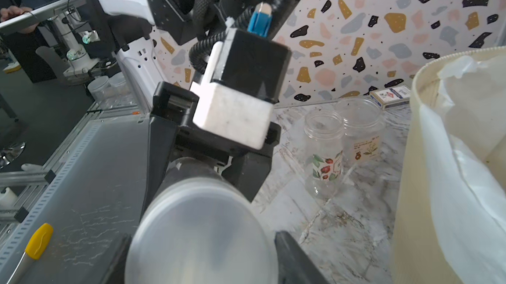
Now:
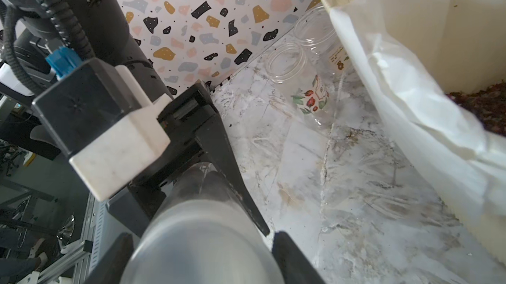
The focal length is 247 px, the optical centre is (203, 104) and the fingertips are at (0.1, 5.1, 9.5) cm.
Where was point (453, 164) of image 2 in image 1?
[502, 247]
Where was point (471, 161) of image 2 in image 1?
out of view
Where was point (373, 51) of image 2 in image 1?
[455, 149]
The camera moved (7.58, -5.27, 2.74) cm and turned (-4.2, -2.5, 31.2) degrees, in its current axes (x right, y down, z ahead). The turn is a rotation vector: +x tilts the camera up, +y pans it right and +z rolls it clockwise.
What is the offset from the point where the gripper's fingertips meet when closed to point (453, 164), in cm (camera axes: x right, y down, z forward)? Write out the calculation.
Match in image 1: (502, 247)
Lens distortion: small
With the camera's turn undone = (502, 247) rotated by (4.2, 2.5, -31.2) degrees = (553, 49)
Shift in y = 49 − 164 = -115 px
Pixels from centre = 49 − 104 = -55 px
Depth = (focal length × move down − pixels from centre × move ahead) ÷ shift = (247 × (-5.27) − (-55) × 2.74) ÷ (-115) = (-1301.69 − (-150.7)) ÷ (-115) = -1150.99 ÷ (-115) = 10.0 cm
Right of the camera = (x − centre x) × depth ÷ focal length = (453 − 203) × 10.0 ÷ 247 = 10.1 cm
Down from the camera = (y − centre y) × depth ÷ focal length = (164 − 104) × 10.0 ÷ 247 = 2.4 cm
Offset = (right, down, depth) − fingertips = (10.1, 2.4, 10.0) − (0.1, 5.1, 9.5) = (10.0, -2.7, 0.5) cm
Between the fingers? no
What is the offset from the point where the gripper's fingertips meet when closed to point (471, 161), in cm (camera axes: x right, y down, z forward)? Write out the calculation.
Match in image 1: out of view, so can't triangulate
Estimated depth ≈ 8.8 cm
Right of the camera = (x − centre x) × depth ÷ focal length = (471 − 203) × 8.8 ÷ 247 = 9.5 cm
Down from the camera = (y − centre y) × depth ÷ focal length = (161 − 104) × 8.8 ÷ 247 = 2.0 cm
Offset = (right, down, depth) − fingertips = (9.5, 2.0, 8.8) − (0.1, 5.1, 9.5) = (9.4, -3.1, -0.7) cm
Between the fingers? no
